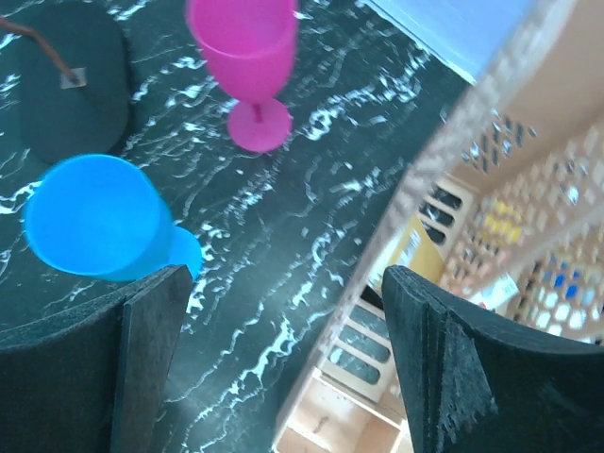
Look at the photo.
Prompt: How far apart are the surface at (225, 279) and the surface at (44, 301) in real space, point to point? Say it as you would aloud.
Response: nineteen centimetres

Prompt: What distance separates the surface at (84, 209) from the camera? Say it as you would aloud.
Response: twenty-seven centimetres

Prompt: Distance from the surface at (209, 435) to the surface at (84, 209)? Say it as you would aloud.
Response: twenty-four centimetres

